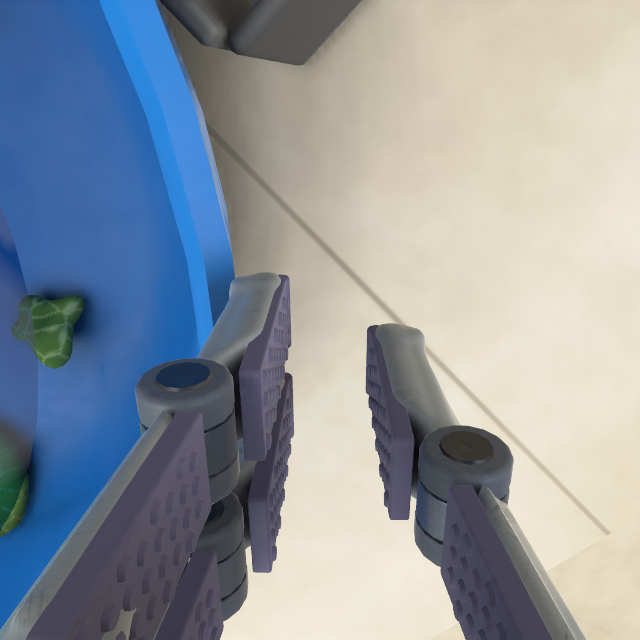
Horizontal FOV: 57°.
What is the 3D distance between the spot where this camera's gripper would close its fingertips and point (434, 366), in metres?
0.245

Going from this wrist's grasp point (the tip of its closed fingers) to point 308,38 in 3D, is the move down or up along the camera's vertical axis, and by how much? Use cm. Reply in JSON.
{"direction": "up", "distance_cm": 11.8}

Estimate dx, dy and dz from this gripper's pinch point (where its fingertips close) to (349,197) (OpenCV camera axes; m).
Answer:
(0.015, -0.085, 0.202)

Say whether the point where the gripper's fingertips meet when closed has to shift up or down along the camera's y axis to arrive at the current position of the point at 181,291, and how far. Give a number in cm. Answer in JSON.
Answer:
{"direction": "up", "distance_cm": 3.2}

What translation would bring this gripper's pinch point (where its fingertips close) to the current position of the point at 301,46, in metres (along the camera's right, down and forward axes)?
(-0.009, -0.116, 0.084)

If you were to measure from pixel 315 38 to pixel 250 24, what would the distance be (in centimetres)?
8.5

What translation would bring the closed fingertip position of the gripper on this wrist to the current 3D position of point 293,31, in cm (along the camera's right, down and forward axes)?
(-1.0, -10.5, 5.1)

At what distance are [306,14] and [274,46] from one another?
1.4 centimetres

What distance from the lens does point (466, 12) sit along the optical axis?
0.294 meters

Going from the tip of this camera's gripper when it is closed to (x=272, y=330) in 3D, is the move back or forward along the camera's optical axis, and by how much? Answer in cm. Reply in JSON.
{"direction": "back", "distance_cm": 2.0}

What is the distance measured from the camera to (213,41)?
0.482 feet

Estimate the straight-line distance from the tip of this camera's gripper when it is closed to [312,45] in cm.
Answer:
16.1

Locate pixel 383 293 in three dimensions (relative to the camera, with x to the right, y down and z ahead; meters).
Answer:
(0.038, -0.016, 0.353)

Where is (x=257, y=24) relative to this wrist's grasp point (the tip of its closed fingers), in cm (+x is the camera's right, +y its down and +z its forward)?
(-1.8, -9.1, 1.8)

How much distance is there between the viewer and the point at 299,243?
34.7 cm

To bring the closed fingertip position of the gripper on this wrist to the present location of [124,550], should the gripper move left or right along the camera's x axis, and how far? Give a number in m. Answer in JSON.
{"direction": "left", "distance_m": 0.022}

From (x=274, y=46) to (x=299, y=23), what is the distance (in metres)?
0.012

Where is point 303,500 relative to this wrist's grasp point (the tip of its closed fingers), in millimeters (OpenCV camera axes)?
(-14, 110, 284)

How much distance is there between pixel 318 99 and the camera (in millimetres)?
317

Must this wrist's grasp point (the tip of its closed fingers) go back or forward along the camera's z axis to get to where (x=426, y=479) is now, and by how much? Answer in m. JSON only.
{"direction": "back", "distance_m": 0.037}
